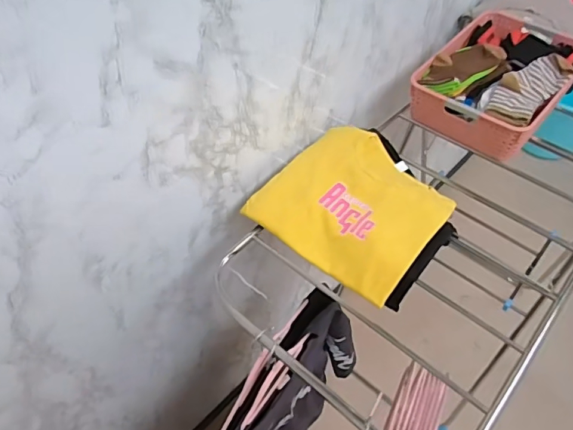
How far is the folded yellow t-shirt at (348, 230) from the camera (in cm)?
82.3
